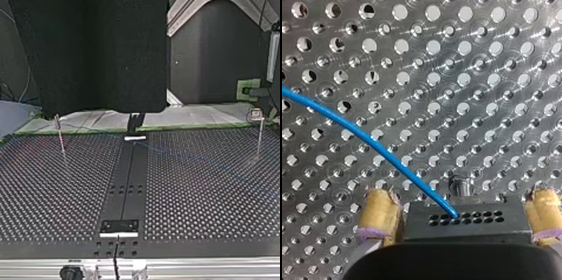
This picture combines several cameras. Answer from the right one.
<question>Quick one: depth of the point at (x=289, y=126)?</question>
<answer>around 29.6 centimetres</answer>
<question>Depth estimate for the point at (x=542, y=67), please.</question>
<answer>around 27.1 centimetres</answer>
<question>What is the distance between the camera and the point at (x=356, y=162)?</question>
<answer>around 30.8 centimetres</answer>
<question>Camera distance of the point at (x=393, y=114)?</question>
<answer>around 29.0 centimetres</answer>
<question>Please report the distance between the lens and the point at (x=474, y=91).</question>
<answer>around 28.0 centimetres</answer>
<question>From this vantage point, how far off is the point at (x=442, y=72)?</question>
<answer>around 27.5 centimetres</answer>
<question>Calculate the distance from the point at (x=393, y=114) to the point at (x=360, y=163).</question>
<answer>around 5.3 centimetres</answer>
